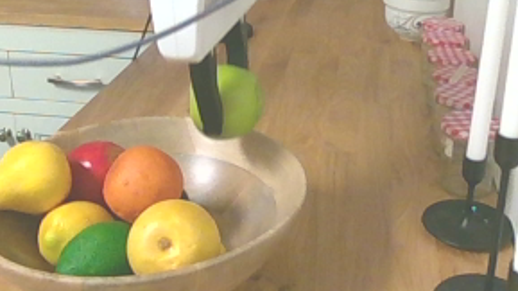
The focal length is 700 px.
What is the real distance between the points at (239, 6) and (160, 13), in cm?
12.5
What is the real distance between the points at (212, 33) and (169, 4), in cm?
6.0
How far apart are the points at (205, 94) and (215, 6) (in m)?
0.089
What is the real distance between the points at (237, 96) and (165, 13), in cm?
18.9
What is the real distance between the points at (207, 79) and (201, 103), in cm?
3.0
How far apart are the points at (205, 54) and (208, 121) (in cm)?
8.0
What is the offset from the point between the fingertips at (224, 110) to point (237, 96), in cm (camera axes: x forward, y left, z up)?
2.8, -1.0, 1.4
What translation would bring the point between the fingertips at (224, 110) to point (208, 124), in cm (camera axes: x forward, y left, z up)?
-3.8, 1.1, -1.2
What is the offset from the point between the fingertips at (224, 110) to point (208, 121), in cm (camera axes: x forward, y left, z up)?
-4.1, 1.0, -0.8
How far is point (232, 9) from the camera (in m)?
0.690
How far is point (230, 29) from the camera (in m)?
0.736
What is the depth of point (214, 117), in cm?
69.1
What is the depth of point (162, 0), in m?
0.596
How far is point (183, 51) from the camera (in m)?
0.604
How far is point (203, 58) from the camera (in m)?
0.654
